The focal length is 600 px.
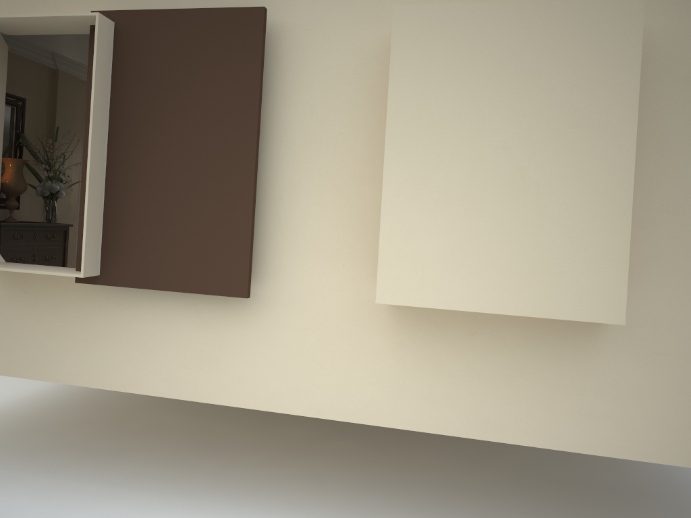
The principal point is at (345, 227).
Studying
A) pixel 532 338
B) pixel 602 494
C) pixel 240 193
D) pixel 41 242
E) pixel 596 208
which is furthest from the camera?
pixel 41 242

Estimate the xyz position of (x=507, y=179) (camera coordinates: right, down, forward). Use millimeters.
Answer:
(701, -208, 2592)

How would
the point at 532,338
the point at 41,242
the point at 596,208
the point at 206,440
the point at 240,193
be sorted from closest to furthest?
1. the point at 596,208
2. the point at 532,338
3. the point at 240,193
4. the point at 206,440
5. the point at 41,242

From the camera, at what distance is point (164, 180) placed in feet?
10.2

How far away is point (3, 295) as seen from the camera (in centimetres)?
348

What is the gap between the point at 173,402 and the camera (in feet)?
17.9

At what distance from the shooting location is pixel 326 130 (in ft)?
10.0

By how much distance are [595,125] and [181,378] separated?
2.41m

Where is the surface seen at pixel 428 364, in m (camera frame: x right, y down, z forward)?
(0.41, 0.68, 2.93)

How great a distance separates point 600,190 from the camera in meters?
2.51

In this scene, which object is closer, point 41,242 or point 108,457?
point 108,457

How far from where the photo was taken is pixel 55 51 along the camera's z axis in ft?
18.2

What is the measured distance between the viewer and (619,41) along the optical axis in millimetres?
2497

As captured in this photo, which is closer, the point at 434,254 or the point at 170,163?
the point at 434,254

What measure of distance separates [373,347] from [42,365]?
1.93 m

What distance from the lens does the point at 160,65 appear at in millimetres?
3132

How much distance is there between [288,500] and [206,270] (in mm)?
1624

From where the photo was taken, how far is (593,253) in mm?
2511

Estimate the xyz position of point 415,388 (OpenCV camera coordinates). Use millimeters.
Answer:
(344, 795, 2945)

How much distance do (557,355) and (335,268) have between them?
1.14 m

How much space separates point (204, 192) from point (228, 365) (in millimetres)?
921

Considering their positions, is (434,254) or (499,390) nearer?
(434,254)

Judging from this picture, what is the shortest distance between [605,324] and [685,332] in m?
0.34
